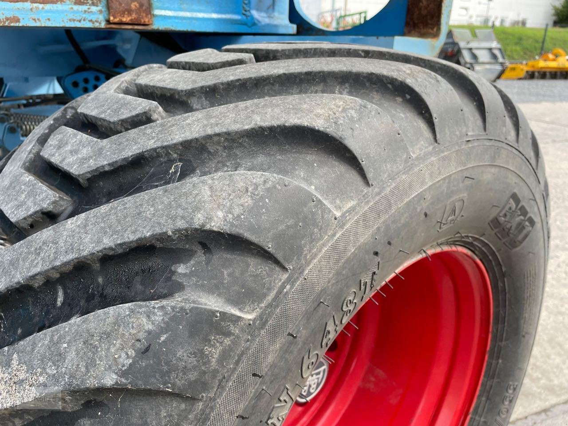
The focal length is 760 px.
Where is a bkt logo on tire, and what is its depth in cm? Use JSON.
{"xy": [512, 222], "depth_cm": 143.0}
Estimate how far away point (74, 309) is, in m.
1.073
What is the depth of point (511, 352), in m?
1.573
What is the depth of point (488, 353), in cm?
157.6
